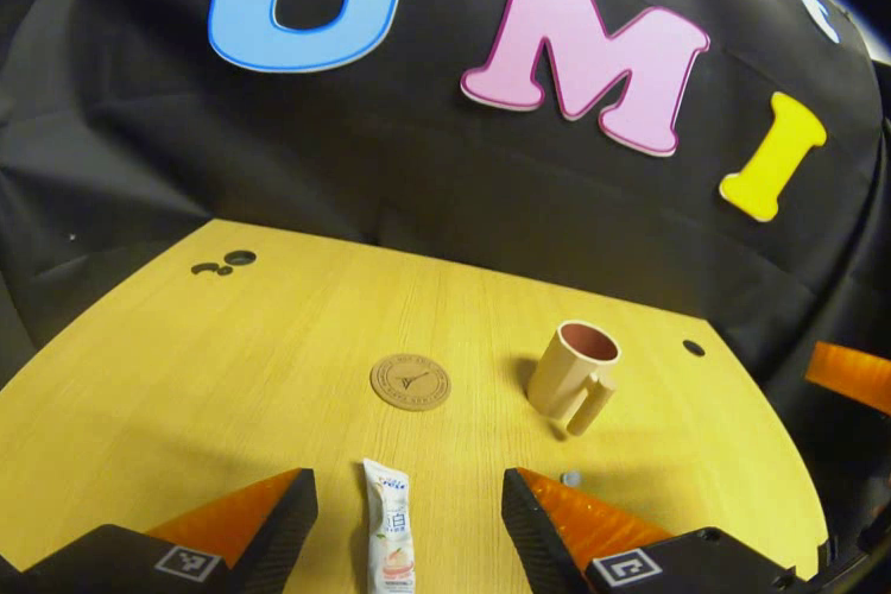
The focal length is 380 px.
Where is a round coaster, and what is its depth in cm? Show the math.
Pixel: (408, 378)
Edge pixels: (372, 382), (449, 382)
Apparent size = 449 - 372 = 77 px
Real size ≈ 8.9 cm
Distance = focal length × real size / apparent size = 380 × 8.9 / 77 = 43.9 cm
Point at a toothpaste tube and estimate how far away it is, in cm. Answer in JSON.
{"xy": [392, 550], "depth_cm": 22.3}
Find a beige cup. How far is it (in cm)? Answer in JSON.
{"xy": [572, 374], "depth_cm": 37.8}
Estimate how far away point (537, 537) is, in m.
0.100
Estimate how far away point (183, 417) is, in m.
0.309
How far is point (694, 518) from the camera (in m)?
0.280
